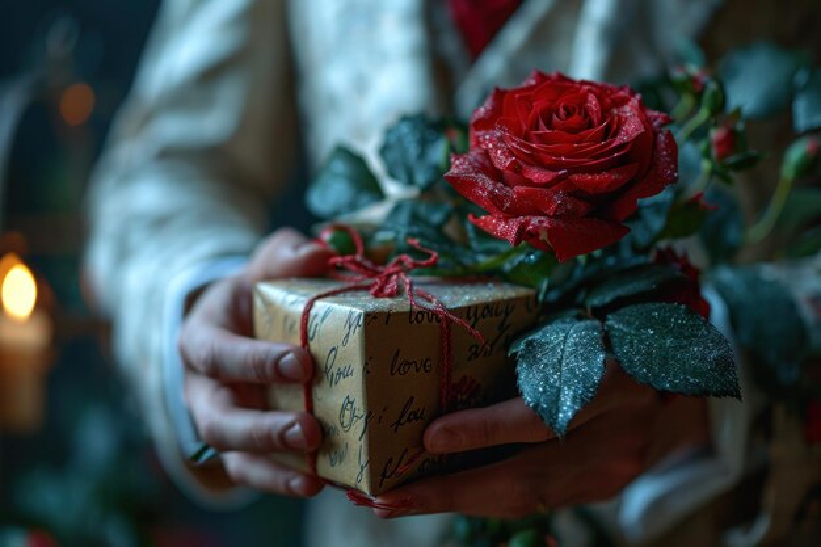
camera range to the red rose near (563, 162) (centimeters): 46
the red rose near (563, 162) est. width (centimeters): 8
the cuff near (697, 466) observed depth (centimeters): 64
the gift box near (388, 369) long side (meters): 0.10
